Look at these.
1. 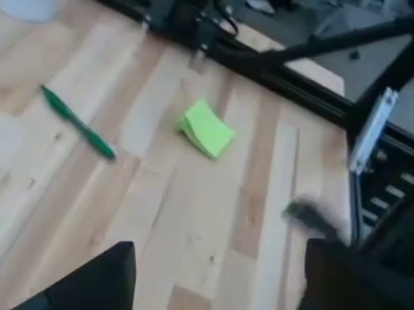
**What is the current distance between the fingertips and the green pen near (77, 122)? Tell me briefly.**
43.5 cm away.

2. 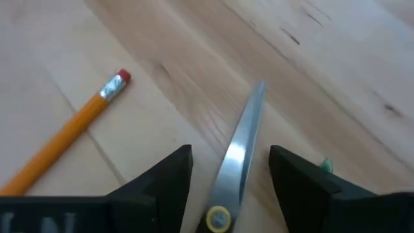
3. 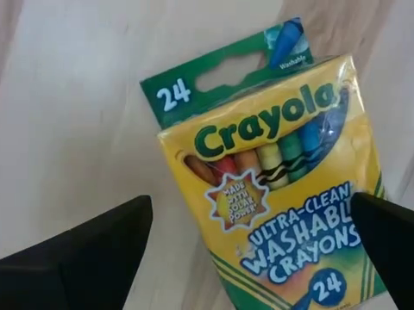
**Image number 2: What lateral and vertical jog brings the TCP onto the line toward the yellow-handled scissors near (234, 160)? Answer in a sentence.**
You'd go 0.2 cm to the right and 0.3 cm down.

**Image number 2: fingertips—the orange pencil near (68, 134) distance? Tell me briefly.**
About 8.1 cm.

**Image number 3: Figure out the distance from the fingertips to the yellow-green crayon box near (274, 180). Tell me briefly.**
Approximately 2.1 cm.

